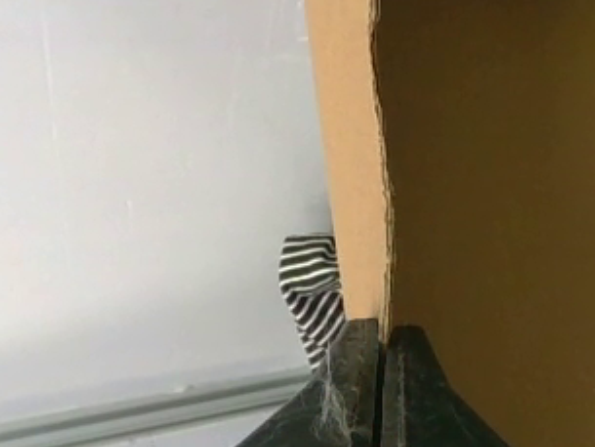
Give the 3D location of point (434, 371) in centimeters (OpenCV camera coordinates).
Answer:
(2.0, 2.2, 11.2)

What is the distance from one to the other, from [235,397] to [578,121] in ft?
2.103

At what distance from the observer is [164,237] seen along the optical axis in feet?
1.997

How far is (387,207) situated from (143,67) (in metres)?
0.381

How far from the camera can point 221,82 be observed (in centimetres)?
51.3

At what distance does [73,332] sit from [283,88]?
11.49 inches

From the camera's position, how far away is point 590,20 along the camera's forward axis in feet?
0.698

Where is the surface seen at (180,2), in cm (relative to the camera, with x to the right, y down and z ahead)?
(-6.7, -12.9, 46.1)

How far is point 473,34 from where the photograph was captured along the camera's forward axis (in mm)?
204

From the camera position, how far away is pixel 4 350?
66.1cm

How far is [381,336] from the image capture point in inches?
5.15

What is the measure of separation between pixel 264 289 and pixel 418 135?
51.3cm

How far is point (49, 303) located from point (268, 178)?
0.204 meters

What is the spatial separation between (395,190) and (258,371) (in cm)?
63.4

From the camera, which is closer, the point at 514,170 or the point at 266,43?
the point at 514,170

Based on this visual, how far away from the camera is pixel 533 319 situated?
8.07 inches

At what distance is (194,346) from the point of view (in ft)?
2.411

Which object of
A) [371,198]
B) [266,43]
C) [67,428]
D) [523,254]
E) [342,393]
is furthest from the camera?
[67,428]

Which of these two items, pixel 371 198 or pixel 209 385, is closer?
pixel 371 198

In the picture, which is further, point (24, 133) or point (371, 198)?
point (24, 133)

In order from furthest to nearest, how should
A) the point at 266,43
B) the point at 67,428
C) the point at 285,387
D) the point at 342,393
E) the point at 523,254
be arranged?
the point at 285,387, the point at 67,428, the point at 266,43, the point at 523,254, the point at 342,393

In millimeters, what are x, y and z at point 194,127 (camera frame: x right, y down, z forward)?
(-69, -65, 535)

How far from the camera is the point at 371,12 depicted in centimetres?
13.4
